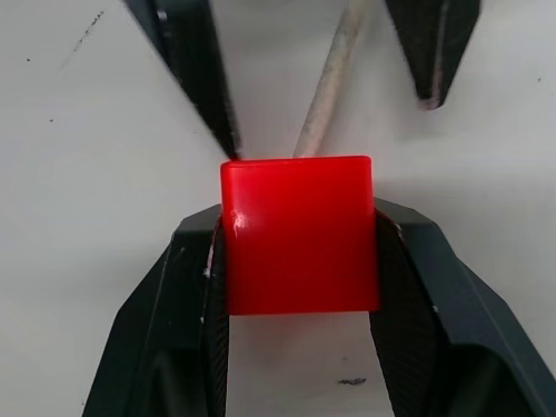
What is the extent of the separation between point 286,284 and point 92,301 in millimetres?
52

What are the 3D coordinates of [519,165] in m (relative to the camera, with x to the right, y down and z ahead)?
(0.059, -0.011, 0.108)

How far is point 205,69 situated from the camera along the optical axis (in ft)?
0.227

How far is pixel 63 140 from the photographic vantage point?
11.2 centimetres

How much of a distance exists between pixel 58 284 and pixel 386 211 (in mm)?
80

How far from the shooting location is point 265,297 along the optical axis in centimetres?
8.3

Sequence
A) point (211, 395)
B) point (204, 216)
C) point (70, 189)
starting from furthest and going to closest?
1. point (70, 189)
2. point (204, 216)
3. point (211, 395)

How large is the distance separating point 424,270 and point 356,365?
0.037 m

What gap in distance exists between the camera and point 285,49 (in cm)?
11.3

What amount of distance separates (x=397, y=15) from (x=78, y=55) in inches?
3.34

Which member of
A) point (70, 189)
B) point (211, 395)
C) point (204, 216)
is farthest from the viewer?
point (70, 189)

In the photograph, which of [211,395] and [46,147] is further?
[46,147]

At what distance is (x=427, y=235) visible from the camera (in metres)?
0.075

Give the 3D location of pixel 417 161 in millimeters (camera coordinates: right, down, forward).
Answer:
(34, -12, 108)

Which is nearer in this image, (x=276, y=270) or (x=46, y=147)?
(x=276, y=270)

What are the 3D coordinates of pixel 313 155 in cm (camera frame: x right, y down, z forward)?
(0.9, -1.3, 10.7)

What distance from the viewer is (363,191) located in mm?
84

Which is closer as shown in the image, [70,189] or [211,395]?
[211,395]

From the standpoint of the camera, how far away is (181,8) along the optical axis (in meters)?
0.065

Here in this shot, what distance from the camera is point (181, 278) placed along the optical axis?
0.068 metres

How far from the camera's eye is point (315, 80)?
111 mm

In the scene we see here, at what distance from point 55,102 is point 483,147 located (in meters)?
0.112

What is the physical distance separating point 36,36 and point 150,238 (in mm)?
69
